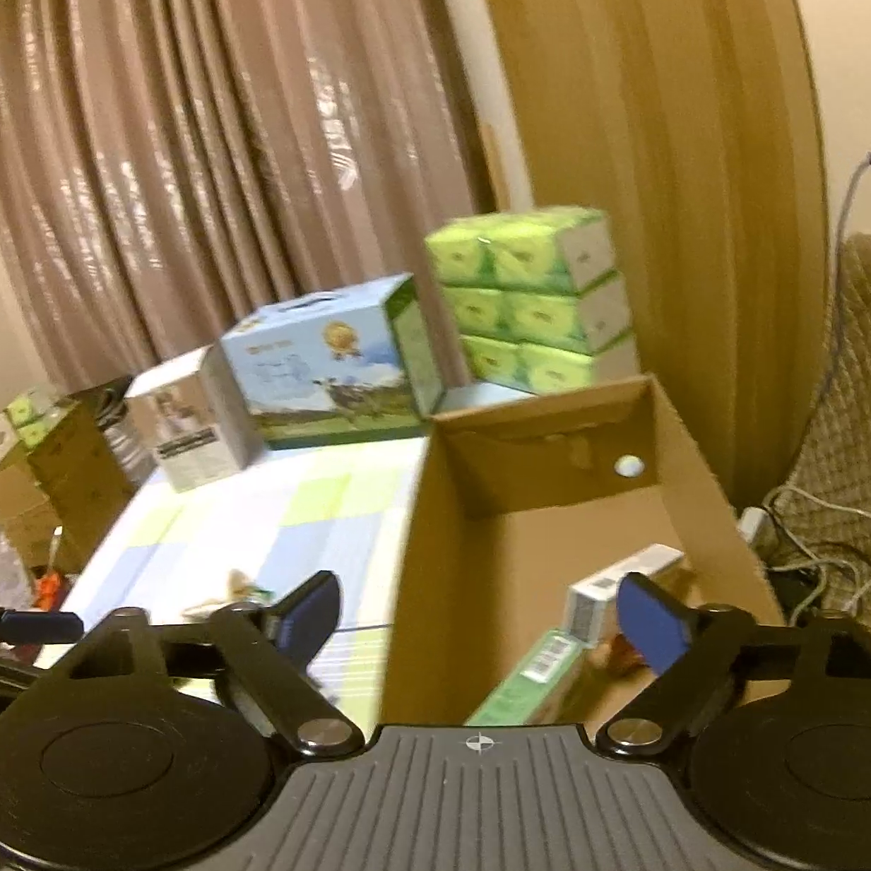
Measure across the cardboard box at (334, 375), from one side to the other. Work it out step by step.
Actual span: about 22.9 cm
Edges: (312, 293), (353, 441)
Span in pixels = sqrt((353 - 312)^2 + (441 - 293)^2) = 154 px
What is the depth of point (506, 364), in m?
0.781
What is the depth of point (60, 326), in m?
1.572
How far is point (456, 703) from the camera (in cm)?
37.8
